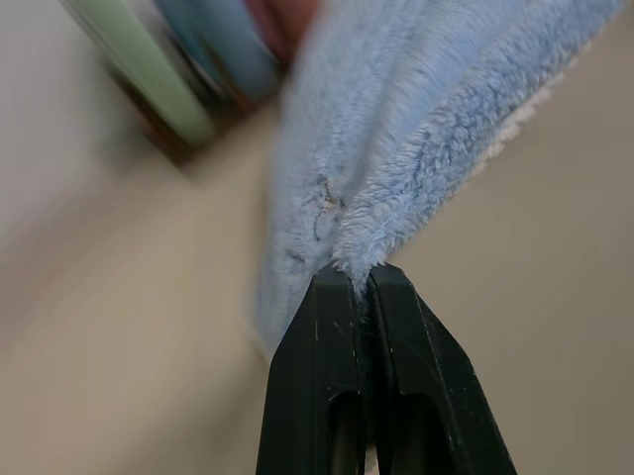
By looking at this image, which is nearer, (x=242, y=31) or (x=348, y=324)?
(x=348, y=324)

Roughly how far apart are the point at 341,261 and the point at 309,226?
0.03m

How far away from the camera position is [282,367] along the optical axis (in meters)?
0.07

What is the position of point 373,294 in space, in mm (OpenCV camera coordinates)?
(11, 11, 79)

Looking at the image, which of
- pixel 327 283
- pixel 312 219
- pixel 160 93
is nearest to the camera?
pixel 327 283

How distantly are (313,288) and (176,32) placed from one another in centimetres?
37.9

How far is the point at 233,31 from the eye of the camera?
34.8cm

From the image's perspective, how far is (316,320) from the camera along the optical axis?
0.07 metres

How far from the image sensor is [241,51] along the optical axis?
1.181 feet

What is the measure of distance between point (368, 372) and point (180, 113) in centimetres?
34.5

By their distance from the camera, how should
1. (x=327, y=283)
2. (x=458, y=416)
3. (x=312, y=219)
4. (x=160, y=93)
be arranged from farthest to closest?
(x=160, y=93) > (x=312, y=219) > (x=327, y=283) > (x=458, y=416)

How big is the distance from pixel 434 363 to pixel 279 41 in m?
0.38

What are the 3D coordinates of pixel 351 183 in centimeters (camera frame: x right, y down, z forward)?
(0.9, -1.5, 10.6)

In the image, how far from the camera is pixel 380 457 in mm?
68

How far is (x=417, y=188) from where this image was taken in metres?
0.09

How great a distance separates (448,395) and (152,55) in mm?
334

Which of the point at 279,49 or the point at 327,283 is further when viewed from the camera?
the point at 279,49

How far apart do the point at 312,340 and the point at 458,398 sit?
0.081 feet

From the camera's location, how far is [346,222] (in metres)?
0.09

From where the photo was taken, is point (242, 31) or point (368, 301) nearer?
point (368, 301)

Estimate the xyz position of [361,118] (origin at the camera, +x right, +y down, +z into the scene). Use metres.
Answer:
(0.013, -0.036, 0.115)

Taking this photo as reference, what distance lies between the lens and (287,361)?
0.07 m

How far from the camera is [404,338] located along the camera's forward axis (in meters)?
0.07
